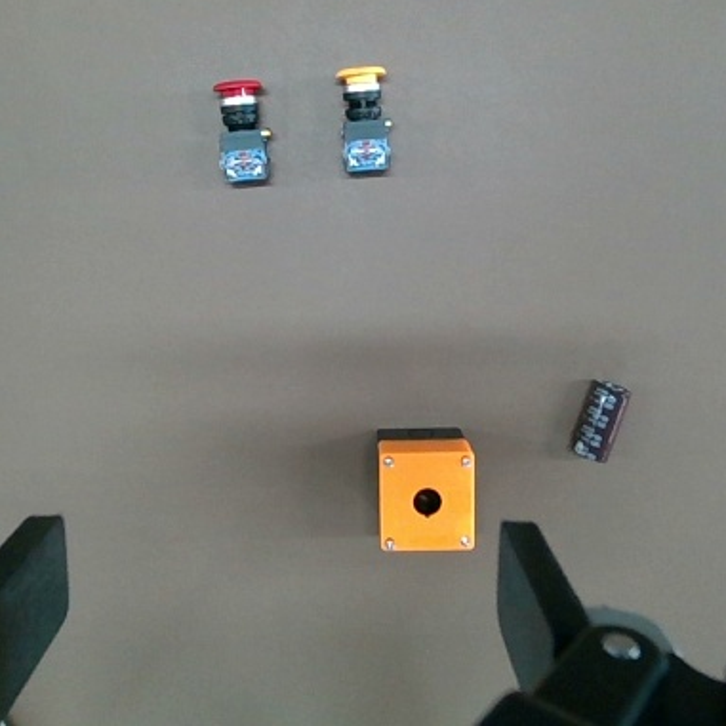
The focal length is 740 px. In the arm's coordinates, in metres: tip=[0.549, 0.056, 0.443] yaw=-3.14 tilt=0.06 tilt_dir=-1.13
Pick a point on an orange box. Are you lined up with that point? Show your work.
Orange box: at (429, 463)
Going straight down, the gripper lands at: (333, 309)
Gap right in the image ≈ 0.072 m
Gap up in the image ≈ -0.111 m
Image right, in the arm's axes = (cos(yaw), sin(yaw)) = (cos(-3.14), sin(-3.14)) = (-1.000, -0.002)
Image up, in the arm's axes = (-sin(yaw), cos(yaw)) = (0.002, -1.000)
Move = gap right × image right + gap up × image up = 0.072 × (-1.000, -0.002) + (-0.111) × (0.002, -1.000) = (-0.072, 0.111) m
Goal = tip + move = (0.549, 0.056) + (-0.072, 0.111) = (0.477, 0.167) m
Length of the move = √((-0.072)² + 0.111²) = 0.132 m
Lined up (within 0.02 m)? 0.132 ≥ 0.02, so no
